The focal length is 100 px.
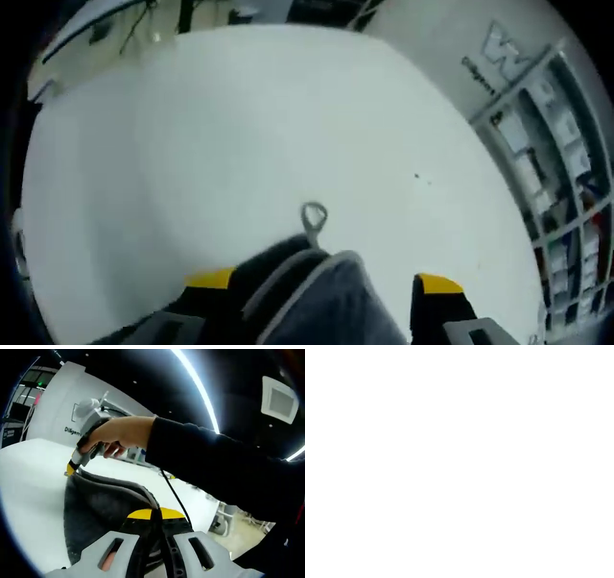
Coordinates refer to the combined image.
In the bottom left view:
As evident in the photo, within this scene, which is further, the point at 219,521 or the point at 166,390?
the point at 166,390

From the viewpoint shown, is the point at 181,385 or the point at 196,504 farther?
the point at 181,385

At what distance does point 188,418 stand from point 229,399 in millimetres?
1853

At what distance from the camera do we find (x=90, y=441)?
0.18 m

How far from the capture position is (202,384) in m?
1.34

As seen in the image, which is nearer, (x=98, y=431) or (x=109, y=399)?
(x=98, y=431)

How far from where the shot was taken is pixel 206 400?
68.34 inches

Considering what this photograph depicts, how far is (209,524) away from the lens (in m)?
0.29

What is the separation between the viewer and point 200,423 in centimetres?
339.5

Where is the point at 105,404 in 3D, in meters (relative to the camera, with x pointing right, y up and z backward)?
(-1.139, 1.391, -1.898)

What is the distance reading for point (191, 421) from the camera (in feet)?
11.29

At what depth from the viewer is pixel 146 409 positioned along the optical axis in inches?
128.13

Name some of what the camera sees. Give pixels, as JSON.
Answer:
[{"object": "white table", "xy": [28, 473]}, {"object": "white wall panel", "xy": [62, 402]}, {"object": "black sleeve", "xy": [214, 463]}, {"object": "dark grey towel", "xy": [100, 511]}, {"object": "thin cable", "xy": [175, 495]}]

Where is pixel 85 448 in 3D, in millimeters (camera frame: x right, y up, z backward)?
(-152, 31, -183)

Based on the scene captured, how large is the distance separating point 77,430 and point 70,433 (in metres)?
0.20

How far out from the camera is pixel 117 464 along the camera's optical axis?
0.92 m

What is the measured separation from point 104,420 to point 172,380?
2533 mm

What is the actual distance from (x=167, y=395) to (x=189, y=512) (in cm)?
297.6
